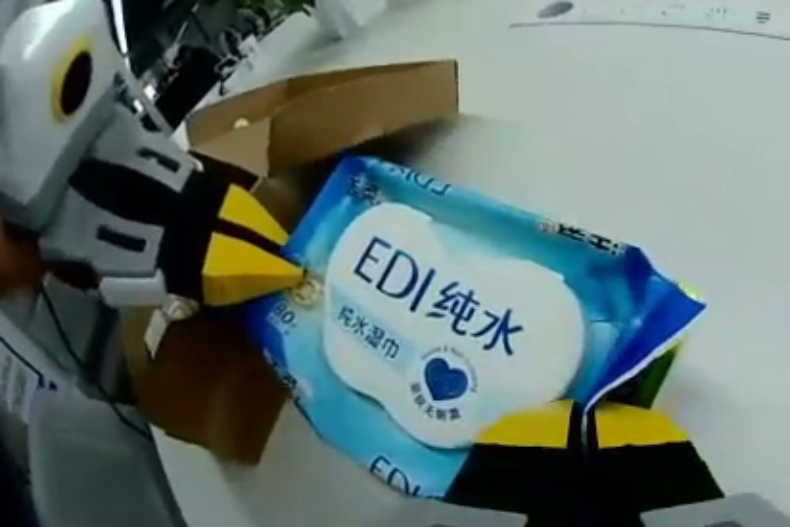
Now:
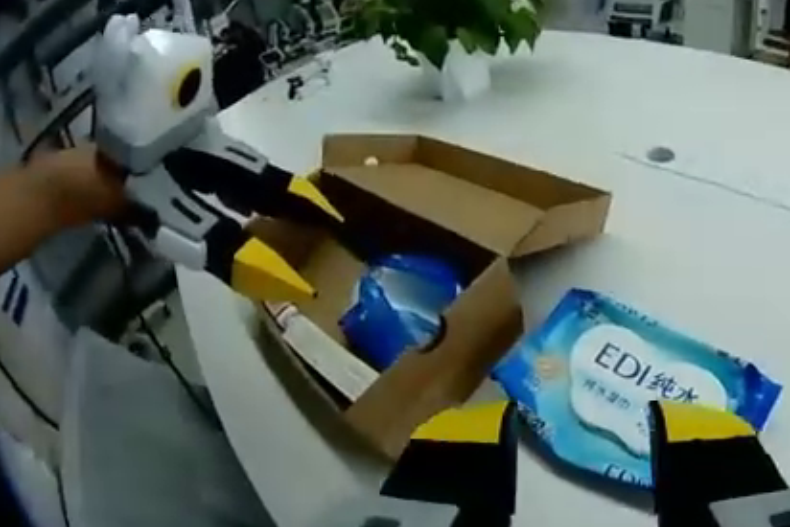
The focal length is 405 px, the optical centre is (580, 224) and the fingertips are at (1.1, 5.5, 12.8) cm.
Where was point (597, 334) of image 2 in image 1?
[365, 223]
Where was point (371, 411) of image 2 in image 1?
[161, 398]
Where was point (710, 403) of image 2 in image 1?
[551, 342]
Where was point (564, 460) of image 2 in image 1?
[329, 442]
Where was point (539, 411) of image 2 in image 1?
[289, 362]
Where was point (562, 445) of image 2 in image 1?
[322, 418]
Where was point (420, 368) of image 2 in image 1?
[193, 338]
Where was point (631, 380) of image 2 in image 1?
[403, 301]
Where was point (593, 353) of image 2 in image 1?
[354, 258]
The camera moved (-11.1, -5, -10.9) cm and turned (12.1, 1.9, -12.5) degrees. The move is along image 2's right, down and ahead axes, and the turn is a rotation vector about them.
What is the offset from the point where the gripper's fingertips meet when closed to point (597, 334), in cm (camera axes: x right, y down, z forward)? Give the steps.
Same point in image 1: (365, 223)
Lens distortion: significant, but it mostly cancels in the depth
Without the rotation = (365, 223) rotated by (-12.1, -1.9, 12.5) degrees = (341, 260)
Shift in x = 341 - 597 = -256 px
Pixels from centre = 341 - 580 = -239 px
Depth = (focal length * move right - pixels from centre * move ahead) / shift = (405 * (-11.1) - (-239) * (-10.9)) / (-256) = (-4495.5 - 2605.1) / (-256) = -7100.6 / (-256) = 27.7 cm
Right of the camera ≈ 1.2 cm
Down from the camera ≈ 7.8 cm
Offset = (right, down, depth) - fingertips = (1.2, 7.8, 27.7) - (1.1, 5.5, 12.8) = (0.1, 2.3, 14.9) cm
Between the fingers? no
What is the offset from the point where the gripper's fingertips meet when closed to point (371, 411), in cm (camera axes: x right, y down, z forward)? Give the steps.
Same point in image 1: (161, 398)
Lens distortion: too large to triangulate
Estimated depth ≈ 19.3 cm
Right of the camera ≈ -12.1 cm
Down from the camera ≈ 10.8 cm
Offset = (right, down, depth) - fingertips = (-12.1, 10.8, 19.3) - (1.1, 5.5, 12.8) = (-13.2, 5.3, 6.5) cm
Between the fingers? no
